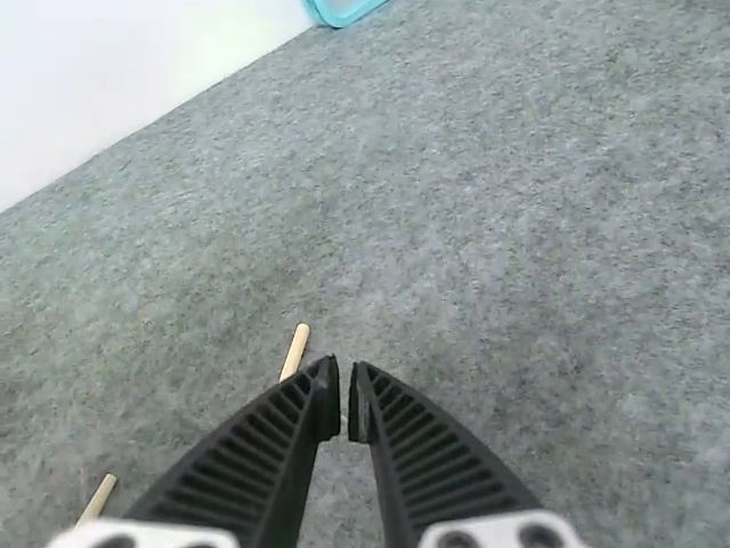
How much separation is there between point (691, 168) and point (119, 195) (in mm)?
303

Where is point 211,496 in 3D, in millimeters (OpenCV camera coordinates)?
(-23, 36, 82)

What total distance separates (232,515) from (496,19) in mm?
317

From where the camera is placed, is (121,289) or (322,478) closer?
(322,478)

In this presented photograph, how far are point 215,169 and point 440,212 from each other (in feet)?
0.48

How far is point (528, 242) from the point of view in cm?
21.6

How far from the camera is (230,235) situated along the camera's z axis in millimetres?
270

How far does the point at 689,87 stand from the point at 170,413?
0.27 m

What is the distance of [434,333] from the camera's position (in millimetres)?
204

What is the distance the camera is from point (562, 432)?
0.559ft

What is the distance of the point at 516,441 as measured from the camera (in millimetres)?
173

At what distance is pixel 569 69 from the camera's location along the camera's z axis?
27.0 cm

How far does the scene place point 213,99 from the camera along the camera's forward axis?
1.176ft

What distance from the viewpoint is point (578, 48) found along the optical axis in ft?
0.91

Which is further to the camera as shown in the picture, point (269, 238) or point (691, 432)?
point (269, 238)

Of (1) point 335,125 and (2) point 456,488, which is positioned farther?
(1) point 335,125

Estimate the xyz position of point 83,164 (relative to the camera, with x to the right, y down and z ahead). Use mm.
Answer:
(-186, -70, 353)

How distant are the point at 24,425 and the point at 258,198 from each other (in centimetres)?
15.2

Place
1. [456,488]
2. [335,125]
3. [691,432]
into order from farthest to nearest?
[335,125]
[691,432]
[456,488]

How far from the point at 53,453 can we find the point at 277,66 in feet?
0.88

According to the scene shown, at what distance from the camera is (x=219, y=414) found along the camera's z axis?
0.21 meters

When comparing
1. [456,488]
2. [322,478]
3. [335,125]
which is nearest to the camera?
[456,488]

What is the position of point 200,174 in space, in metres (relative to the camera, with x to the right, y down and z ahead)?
(-0.094, -0.056, 0.309)
